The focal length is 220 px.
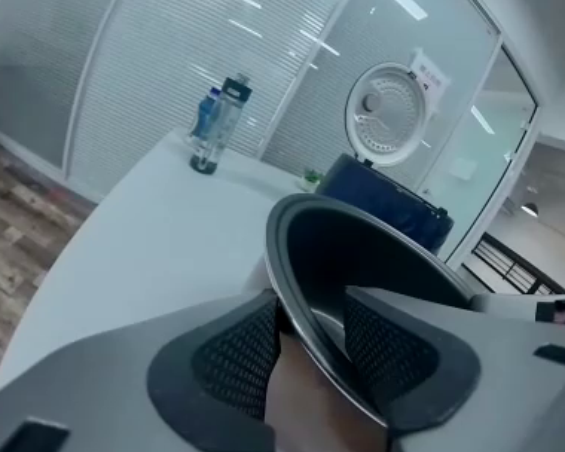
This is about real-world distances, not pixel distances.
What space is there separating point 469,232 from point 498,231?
3776 millimetres

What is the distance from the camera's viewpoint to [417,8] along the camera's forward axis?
2.479 ft

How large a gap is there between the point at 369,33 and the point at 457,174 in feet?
4.208

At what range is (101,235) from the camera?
0.839 ft

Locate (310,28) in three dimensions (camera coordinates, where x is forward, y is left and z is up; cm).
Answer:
(83.2, -11.5, 95.6)

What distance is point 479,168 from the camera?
1.433 m

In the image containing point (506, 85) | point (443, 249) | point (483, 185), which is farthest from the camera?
point (443, 249)

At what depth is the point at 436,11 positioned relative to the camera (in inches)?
29.70

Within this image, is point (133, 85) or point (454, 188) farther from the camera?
point (454, 188)

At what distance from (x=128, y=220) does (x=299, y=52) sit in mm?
1074

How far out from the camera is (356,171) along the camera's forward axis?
0.360 m

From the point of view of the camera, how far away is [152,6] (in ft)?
2.290

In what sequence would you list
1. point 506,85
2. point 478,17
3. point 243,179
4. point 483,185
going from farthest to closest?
point 483,185, point 506,85, point 478,17, point 243,179

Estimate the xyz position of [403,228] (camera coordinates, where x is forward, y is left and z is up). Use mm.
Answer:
(326, -188, -9)

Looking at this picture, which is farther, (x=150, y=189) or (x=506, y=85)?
(x=506, y=85)

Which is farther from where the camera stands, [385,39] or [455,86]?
[455,86]

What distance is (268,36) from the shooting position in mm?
843

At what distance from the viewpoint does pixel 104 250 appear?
9.55 inches

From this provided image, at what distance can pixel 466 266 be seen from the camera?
6.469ft

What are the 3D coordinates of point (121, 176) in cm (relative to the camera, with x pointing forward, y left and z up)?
(114.7, 93.2, 24.6)

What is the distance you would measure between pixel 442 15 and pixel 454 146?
0.877 m

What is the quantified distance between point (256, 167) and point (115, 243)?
609 mm

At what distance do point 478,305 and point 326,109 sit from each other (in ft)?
3.766
